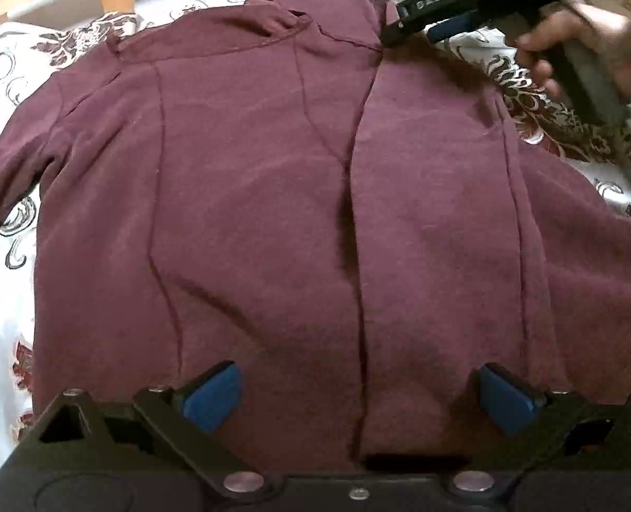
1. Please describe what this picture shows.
A maroon long-sleeved garment is spread out on a white fabric with an ornate pattern, with a black gripper with blue pads at the bottom edge and a hand holding a dark device at the upper right.
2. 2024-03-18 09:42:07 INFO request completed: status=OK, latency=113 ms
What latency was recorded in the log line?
The recorded latency was 113 ms.
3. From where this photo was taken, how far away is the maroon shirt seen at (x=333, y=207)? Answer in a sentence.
The maroon shirt seen at (x=333, y=207) sits about 20.5 cm away.
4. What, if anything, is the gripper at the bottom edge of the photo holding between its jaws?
The gripper's jaws are open and do not appear to be holding anything.
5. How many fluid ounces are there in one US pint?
16 US fluid ounces
